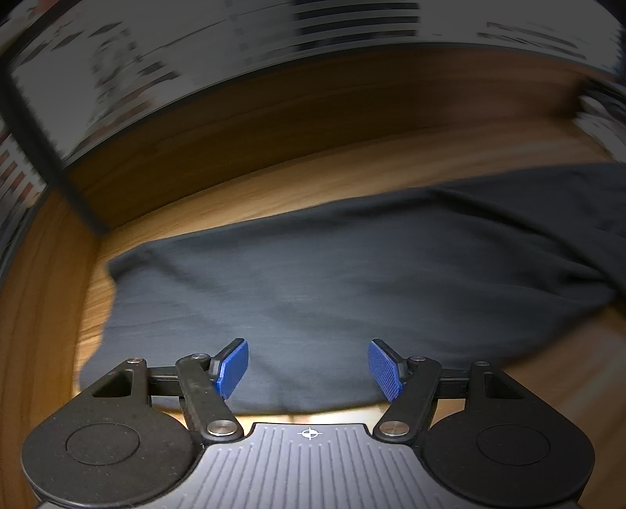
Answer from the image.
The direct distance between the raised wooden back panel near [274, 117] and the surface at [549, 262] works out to 14.2in.
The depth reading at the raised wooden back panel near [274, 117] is 13.2in.
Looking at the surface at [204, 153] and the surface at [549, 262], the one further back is the surface at [204, 153].
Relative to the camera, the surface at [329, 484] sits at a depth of 1.7in.
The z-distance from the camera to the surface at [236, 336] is 9.8in.
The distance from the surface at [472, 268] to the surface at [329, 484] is 9.9in.
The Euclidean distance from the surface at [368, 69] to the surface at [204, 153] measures 9.6in.
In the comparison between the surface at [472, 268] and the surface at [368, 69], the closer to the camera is the surface at [472, 268].
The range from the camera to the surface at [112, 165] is 12.2in.
